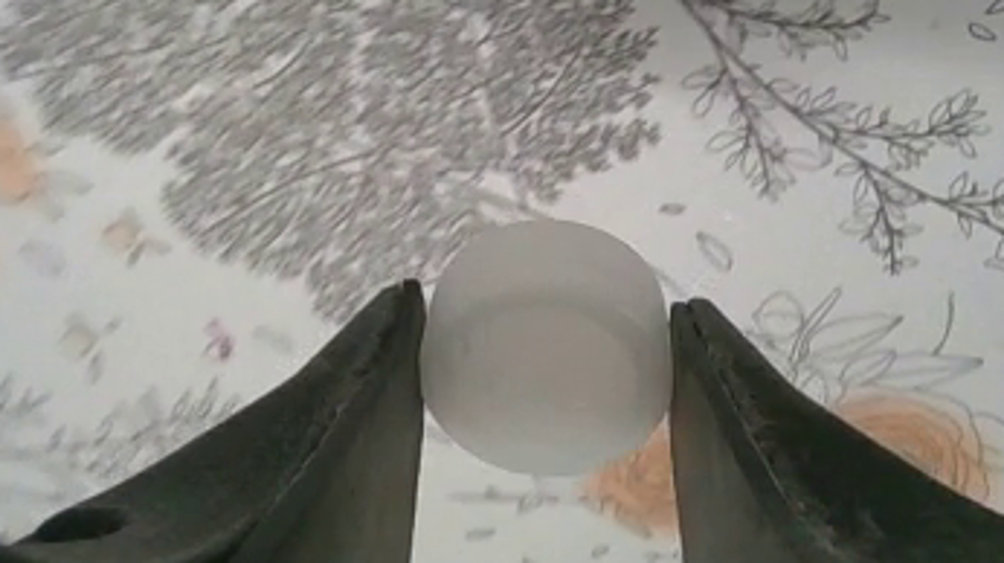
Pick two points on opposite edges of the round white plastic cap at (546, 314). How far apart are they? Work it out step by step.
True size ≈ 3.3 cm
Edge pixels: (546, 219), (546, 477)
Apparent size = 477 − 219 = 258 px
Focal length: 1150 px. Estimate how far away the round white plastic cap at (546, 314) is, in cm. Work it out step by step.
Distance = focal length × true size / apparent size = 1150 × 3.3 / 258 = 14.7 cm
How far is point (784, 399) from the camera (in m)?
0.104
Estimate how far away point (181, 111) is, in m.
0.207
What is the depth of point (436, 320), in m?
0.142
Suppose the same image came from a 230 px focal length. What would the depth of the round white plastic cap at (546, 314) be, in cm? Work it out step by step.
Distance = focal length × true size / apparent size = 230 × 3.3 / 258 = 2.9 cm
